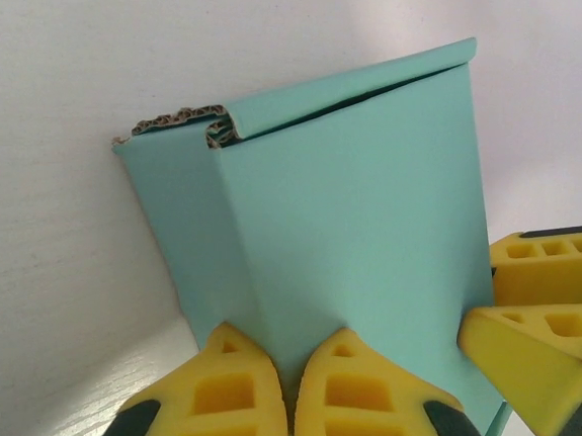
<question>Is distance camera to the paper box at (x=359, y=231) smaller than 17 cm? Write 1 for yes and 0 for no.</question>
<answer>1</answer>
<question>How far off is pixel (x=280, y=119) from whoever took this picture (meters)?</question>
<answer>0.069</answer>
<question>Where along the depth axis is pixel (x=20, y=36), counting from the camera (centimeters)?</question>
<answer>7.7</answer>
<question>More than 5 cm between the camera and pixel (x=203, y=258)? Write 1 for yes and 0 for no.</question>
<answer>1</answer>
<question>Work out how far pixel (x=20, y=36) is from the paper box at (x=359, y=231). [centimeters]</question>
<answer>8.1</answer>
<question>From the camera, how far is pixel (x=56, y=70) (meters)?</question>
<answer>0.082</answer>
